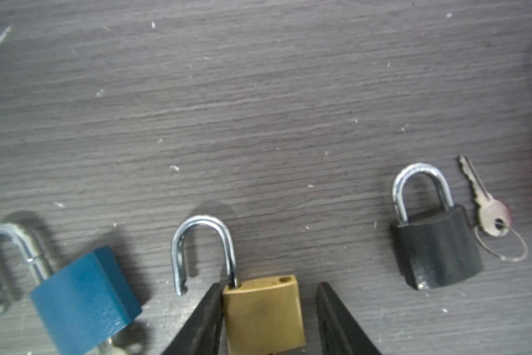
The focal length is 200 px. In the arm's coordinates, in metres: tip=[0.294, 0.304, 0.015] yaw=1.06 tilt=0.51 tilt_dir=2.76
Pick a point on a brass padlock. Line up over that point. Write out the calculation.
Brass padlock: pixel (264, 314)
Spot straight below the gripper: (268, 293)
Gap right in the image ≈ -0.001 m
Gap up in the image ≈ -0.004 m
Image right, in the arm's axes = (cos(yaw), sin(yaw)) = (cos(1.06), sin(1.06)) = (0.489, 0.872)
Image up, in the arm's axes = (-sin(yaw), cos(yaw)) = (-0.872, 0.489)
Move = gap right × image right + gap up × image up = -0.001 × (0.489, 0.872) + (-0.004) × (-0.872, 0.489) = (0.003, -0.003) m
New position = tip + move = (0.294, 0.304) + (0.003, -0.003) = (0.297, 0.301) m
Length of the move = √(0.003² + (-0.003)²) = 0.004 m
Lined up to begin with (within 0.02 m)? 0.004 < 0.02, so yes
